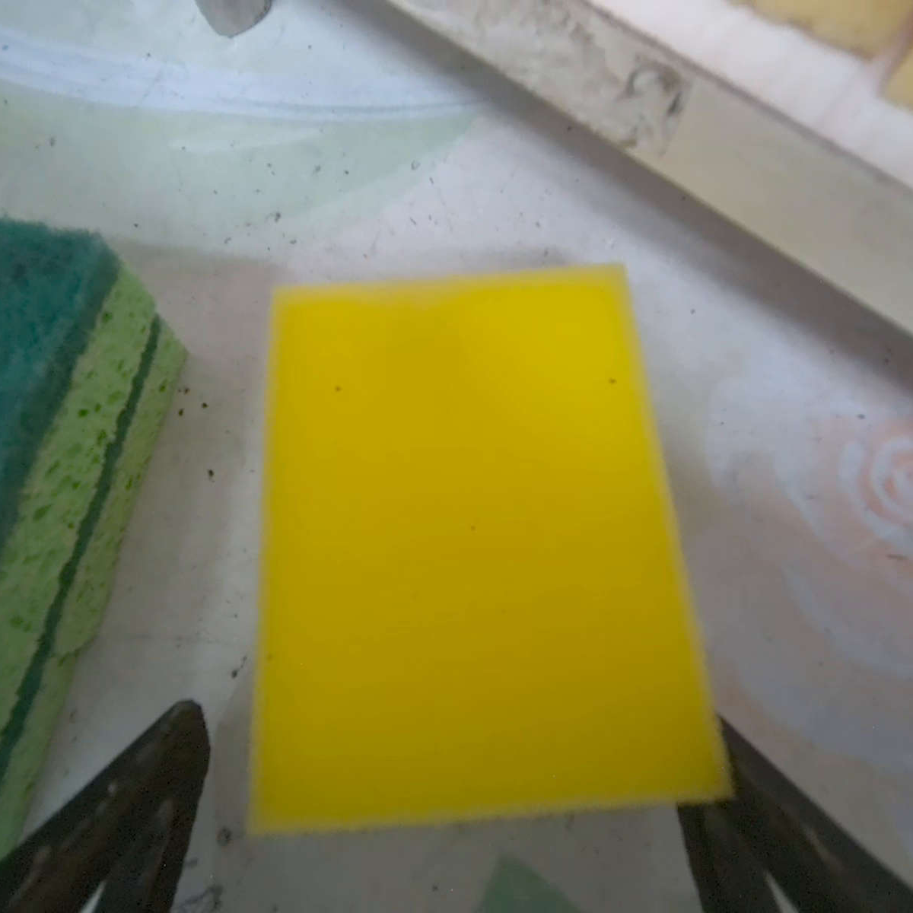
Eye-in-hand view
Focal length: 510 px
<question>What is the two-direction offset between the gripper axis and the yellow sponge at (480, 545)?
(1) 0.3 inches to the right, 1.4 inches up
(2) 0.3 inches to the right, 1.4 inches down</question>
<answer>(1) 0.3 inches to the right, 1.4 inches up</answer>
